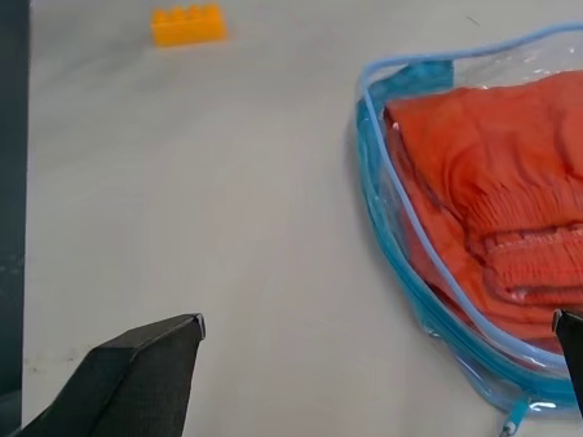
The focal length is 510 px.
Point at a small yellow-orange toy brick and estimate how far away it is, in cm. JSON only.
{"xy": [199, 23], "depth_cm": 42.6}
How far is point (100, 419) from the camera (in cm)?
6.1
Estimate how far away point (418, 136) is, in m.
0.29
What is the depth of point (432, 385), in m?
0.22
